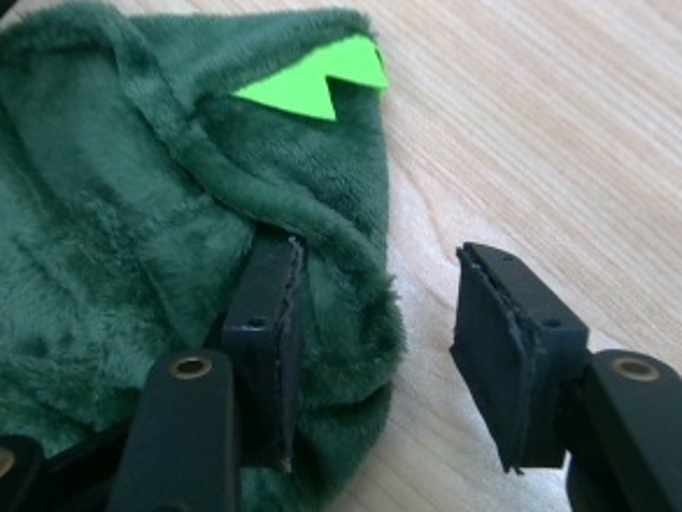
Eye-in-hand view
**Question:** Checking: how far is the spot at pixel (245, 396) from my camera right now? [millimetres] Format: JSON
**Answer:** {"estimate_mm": 73}

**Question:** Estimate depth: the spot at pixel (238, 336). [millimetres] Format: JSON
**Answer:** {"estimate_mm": 71}

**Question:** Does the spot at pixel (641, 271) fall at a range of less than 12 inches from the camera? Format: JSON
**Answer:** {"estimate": true}

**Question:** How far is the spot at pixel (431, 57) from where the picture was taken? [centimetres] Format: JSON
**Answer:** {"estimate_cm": 15}

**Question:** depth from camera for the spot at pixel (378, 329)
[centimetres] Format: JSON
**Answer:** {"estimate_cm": 10}

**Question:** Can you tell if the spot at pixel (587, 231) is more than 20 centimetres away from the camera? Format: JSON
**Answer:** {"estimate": false}

